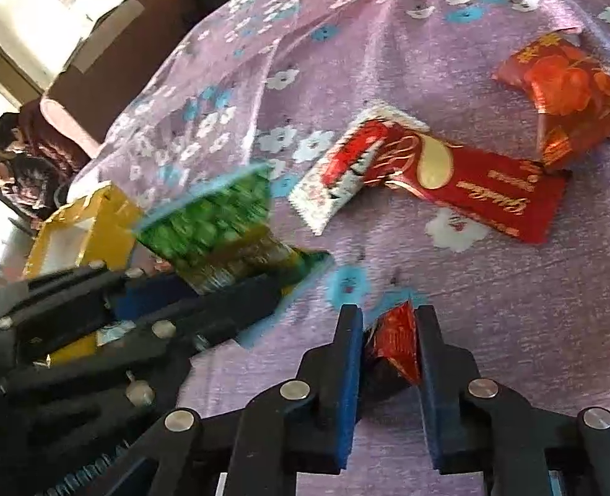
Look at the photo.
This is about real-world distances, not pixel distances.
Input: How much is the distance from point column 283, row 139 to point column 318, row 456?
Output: That's roughly 19.9 centimetres.
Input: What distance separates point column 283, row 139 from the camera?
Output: It's roughly 23.5 centimetres from the lens.
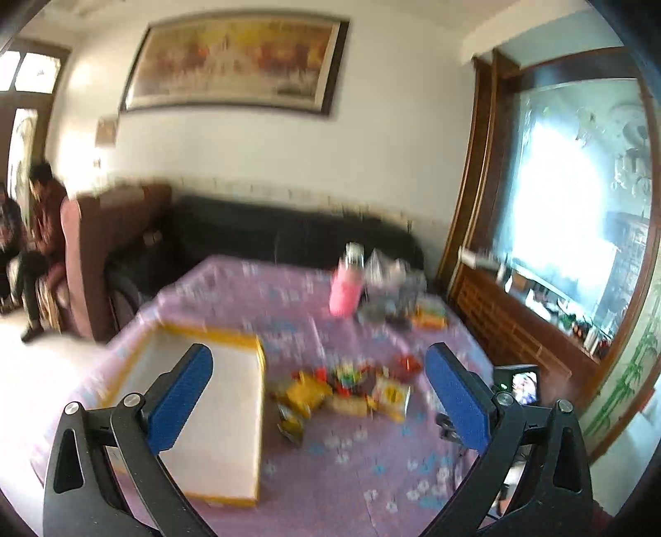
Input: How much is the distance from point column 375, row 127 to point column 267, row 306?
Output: That's roughly 161.7 centimetres.
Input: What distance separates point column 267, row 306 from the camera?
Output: It's roughly 65.7 centimetres from the lens.
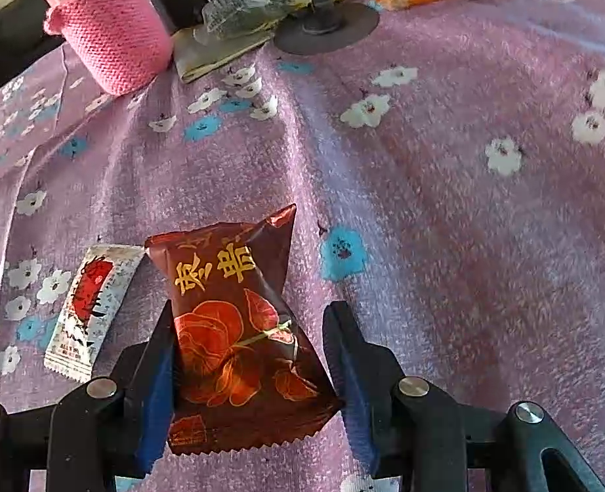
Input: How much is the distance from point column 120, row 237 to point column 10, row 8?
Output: That's roughly 162.3 centimetres.
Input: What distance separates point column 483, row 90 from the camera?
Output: It's roughly 17.7 centimetres from the lens.
